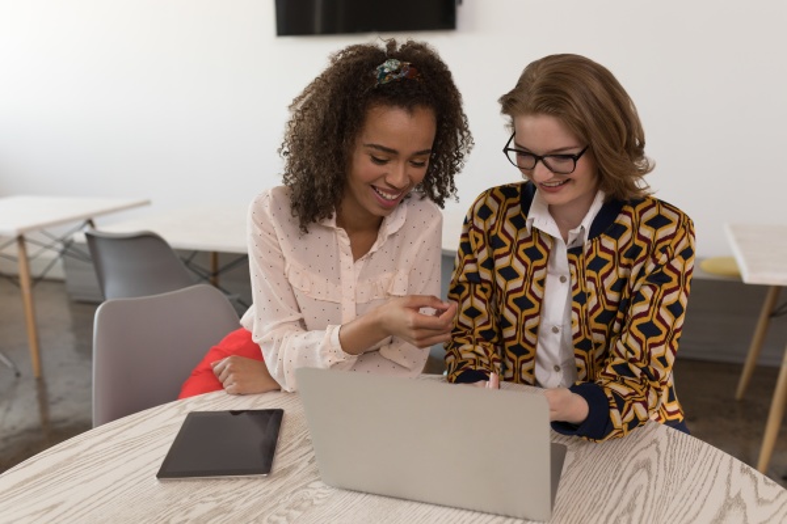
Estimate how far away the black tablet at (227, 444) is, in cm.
122.8
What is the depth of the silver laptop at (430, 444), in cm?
97.2
